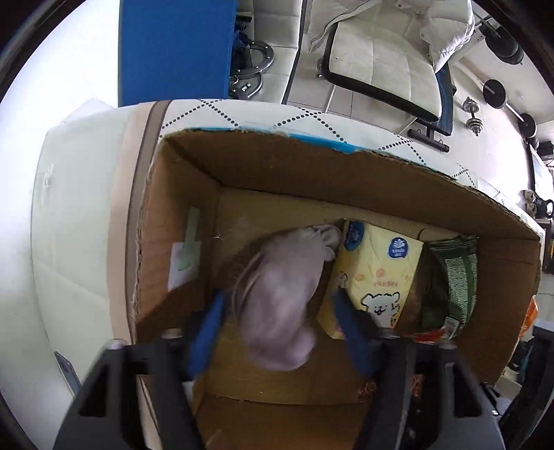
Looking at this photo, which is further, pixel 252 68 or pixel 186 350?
pixel 252 68

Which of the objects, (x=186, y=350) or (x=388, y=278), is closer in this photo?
(x=186, y=350)

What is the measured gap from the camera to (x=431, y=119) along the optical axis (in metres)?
0.503

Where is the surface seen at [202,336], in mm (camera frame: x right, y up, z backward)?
(-32, -43, -79)

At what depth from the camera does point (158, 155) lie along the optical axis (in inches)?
3.12

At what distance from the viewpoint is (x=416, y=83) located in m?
0.460

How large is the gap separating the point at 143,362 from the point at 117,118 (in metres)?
0.277

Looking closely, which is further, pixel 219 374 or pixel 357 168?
pixel 219 374

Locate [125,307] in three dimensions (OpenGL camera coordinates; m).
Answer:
(-0.187, -0.088, -0.198)

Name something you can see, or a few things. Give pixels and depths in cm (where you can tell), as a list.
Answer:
- white padded chair (381, 52)
- open cardboard box (277, 166): 11.2 cm
- blue board (173, 52)
- green packet (454, 277): 15.1 cm
- yellow tissue pack (374, 273): 14.3 cm
- pink towel (277, 294): 14.5 cm

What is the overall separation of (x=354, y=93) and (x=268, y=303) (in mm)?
1144

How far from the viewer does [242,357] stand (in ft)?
0.636

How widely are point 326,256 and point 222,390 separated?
0.655ft

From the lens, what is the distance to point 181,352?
0.067m

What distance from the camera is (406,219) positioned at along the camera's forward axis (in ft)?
0.606

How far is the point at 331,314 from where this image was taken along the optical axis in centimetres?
15.8

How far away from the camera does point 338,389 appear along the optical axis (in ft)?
0.649

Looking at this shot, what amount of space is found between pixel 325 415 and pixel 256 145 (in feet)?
0.911
